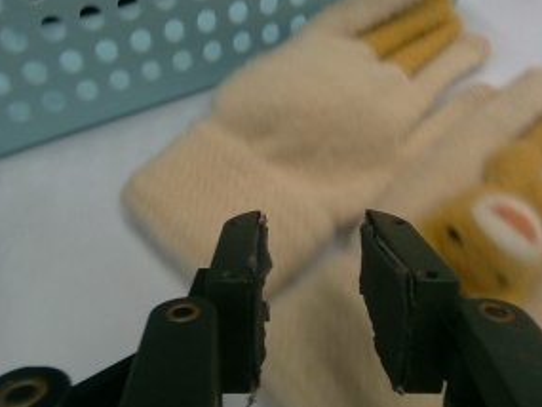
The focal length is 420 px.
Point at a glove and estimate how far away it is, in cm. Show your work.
Position in the image: (291, 153)
Edge pixels: (250, 65), (375, 190)
Size in pixels = √((375 − 250)² + (190 − 65)²) = 177 px
Actual size ≈ 7.4 cm
Depth = focal length × actual size / size in pixels = 420 × 7.4 / 177 = 17.6 cm
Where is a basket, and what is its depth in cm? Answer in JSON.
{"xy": [31, 65], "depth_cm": 16.8}
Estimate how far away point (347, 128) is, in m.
0.17
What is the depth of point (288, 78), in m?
0.17
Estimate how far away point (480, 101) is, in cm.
18.6
